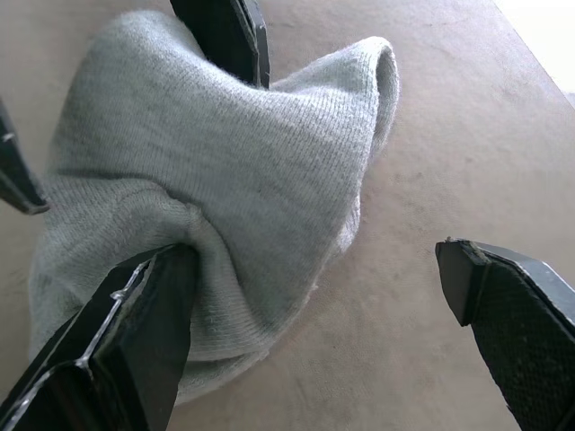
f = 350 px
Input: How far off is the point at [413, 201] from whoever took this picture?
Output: ~13.8 centimeters.
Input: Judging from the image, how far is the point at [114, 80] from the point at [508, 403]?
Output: ~12.2 centimeters.
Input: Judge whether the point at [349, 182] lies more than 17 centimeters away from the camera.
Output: No.
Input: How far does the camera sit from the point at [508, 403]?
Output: ~7.4 centimeters.
